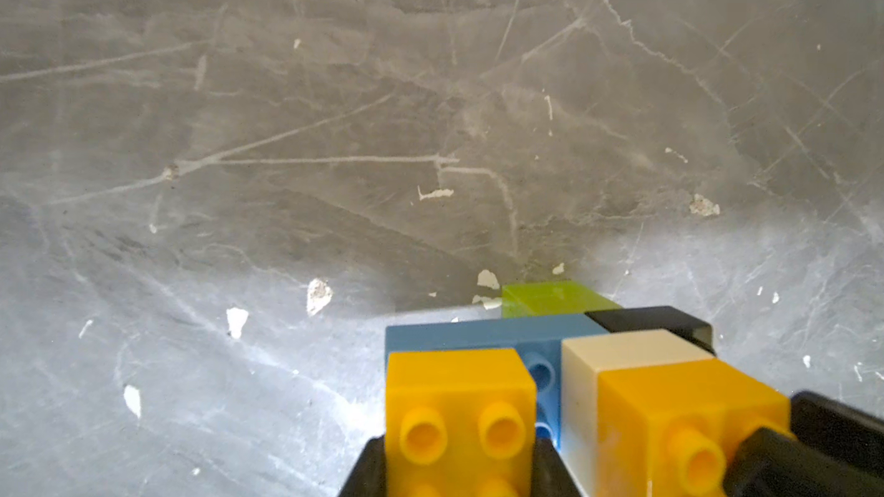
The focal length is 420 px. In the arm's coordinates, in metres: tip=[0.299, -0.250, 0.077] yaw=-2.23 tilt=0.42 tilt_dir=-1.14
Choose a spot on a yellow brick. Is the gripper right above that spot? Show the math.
Yellow brick: at (457, 420)
Going straight down, the gripper lands at: (451, 463)
Error right in the picture ≈ -0.001 m
Error up in the picture ≈ 0.016 m
Picture right, in the arm's axes = (cos(yaw), sin(yaw)) = (cos(-2.23), sin(-2.23)) = (-0.612, -0.790)
Picture up, in the arm's axes = (-sin(yaw), cos(yaw)) = (0.790, -0.612)
Move = error right × picture right + error up × picture up = -0.001 × (-0.612, -0.790) + 0.016 × (0.790, -0.612) = (0.013, -0.009) m
New position = tip + move = (0.299, -0.250) + (0.013, -0.009) = (0.312, -0.259) m
Distance to move = √(0.013² + (-0.009)²) = 0.016 m
Lined up (within 0.02 m)? 0.016 < 0.02, so yes
